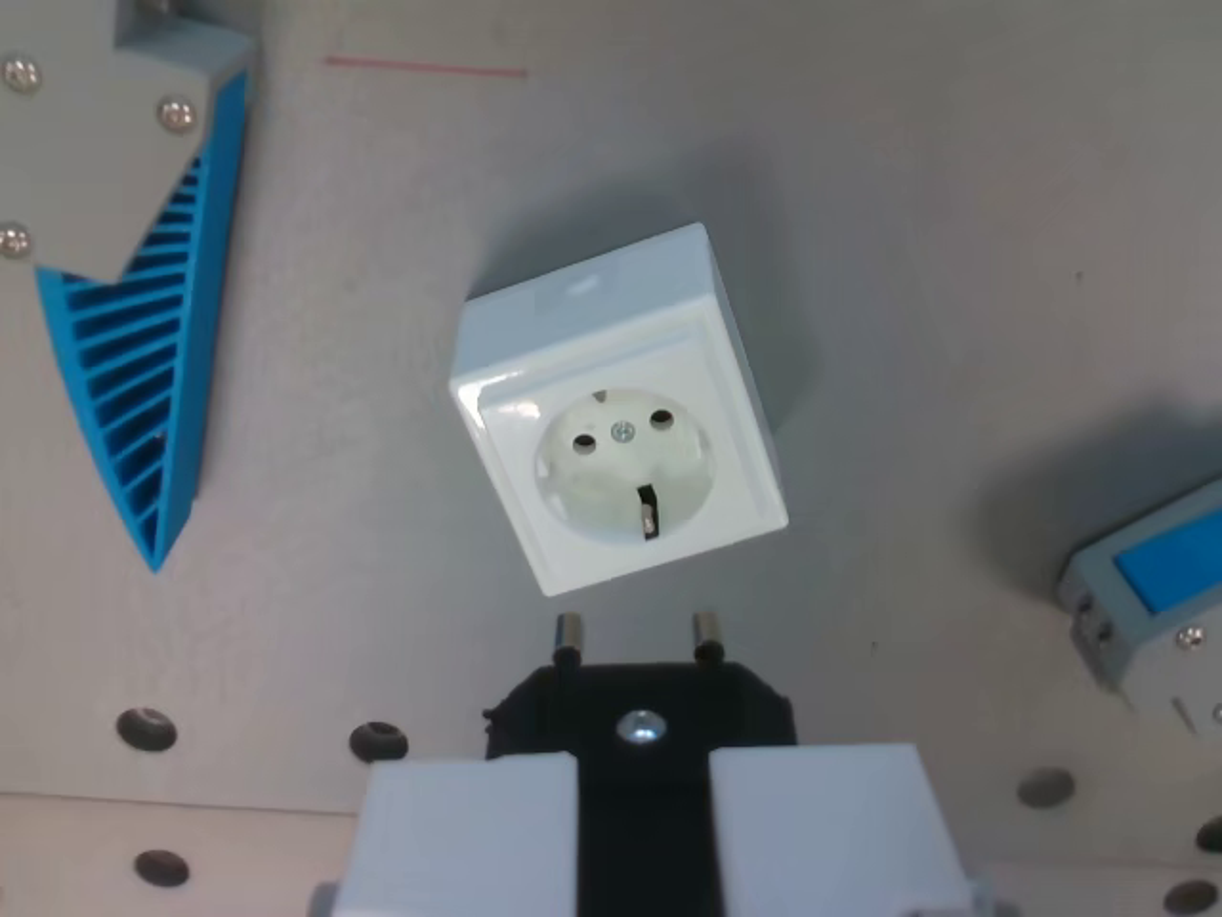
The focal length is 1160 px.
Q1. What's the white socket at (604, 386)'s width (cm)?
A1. 6.1

